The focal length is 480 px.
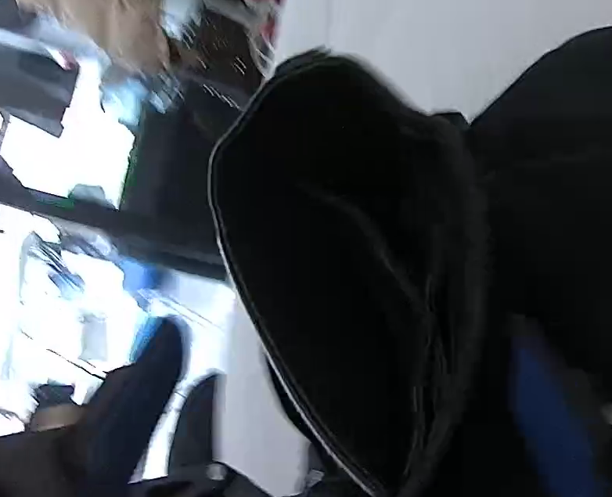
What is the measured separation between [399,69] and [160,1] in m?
1.08

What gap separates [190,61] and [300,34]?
3.331 ft

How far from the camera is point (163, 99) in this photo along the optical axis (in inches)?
62.97

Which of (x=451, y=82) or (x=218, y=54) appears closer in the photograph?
(x=451, y=82)

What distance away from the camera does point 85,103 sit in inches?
92.91

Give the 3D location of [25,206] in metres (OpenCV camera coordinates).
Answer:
(-0.820, -0.100, 1.232)

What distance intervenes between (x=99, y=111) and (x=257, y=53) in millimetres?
1439

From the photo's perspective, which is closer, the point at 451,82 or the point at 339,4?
the point at 451,82

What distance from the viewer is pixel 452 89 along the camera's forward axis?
0.899 ft

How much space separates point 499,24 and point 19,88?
8.680 feet

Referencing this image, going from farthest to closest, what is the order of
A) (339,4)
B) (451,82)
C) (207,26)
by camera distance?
(207,26) > (339,4) > (451,82)

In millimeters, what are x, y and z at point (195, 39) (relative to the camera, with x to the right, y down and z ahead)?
(-401, -724, 1552)

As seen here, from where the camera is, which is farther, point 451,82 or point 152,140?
point 152,140

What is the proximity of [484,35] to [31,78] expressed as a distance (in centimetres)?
256.7

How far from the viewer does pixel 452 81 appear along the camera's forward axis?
274mm

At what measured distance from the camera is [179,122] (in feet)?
5.45

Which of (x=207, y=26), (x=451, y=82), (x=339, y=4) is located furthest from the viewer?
(x=207, y=26)

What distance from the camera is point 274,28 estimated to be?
1.29 meters

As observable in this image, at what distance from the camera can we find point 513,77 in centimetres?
23.2

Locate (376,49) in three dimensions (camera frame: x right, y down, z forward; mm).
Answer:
(55, -157, 356)

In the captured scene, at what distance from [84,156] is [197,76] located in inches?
50.93

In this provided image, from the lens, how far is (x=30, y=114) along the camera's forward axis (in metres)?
2.25

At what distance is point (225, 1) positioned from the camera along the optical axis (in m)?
1.34
